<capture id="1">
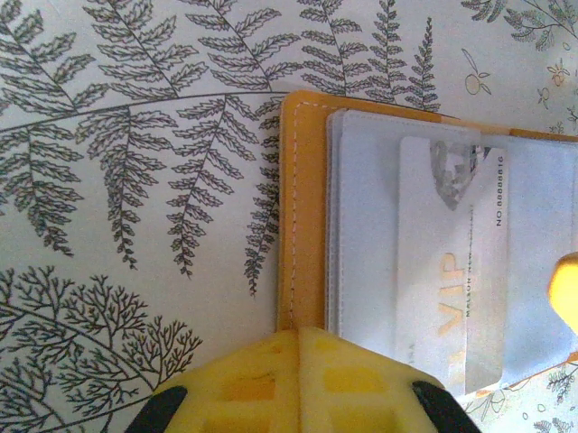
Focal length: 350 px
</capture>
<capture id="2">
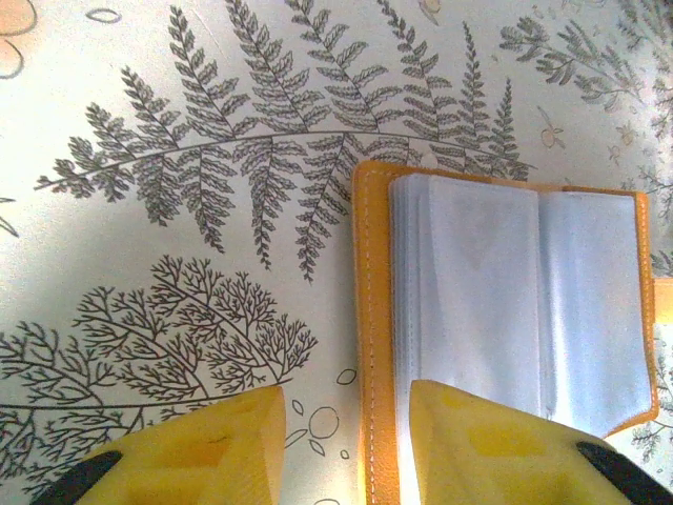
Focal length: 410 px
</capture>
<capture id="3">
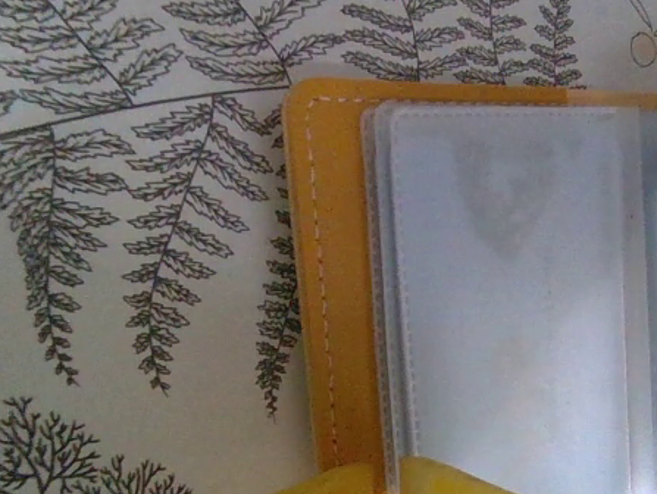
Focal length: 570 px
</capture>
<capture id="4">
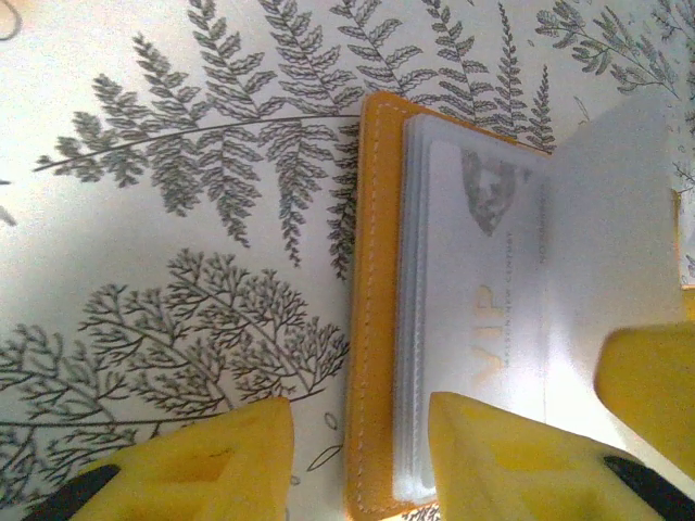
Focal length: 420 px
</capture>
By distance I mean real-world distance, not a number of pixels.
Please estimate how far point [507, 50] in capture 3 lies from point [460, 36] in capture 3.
1.1 cm

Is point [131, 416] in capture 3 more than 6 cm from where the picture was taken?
yes

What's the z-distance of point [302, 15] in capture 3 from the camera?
9.7 cm

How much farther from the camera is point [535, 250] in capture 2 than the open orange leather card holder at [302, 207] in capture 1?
5.3 cm

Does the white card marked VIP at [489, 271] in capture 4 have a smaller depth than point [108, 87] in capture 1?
no

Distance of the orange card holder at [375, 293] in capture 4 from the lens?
10.1 cm

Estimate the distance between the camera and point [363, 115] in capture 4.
10.4 cm

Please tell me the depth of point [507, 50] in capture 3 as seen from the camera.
11.3 cm

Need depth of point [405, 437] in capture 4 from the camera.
10.0 cm

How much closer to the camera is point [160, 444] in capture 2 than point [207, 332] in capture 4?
2.2 cm

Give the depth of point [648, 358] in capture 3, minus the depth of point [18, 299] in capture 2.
2.9 cm

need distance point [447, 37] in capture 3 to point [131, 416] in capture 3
8.5 cm

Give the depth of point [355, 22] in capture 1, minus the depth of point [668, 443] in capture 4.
3.9 cm

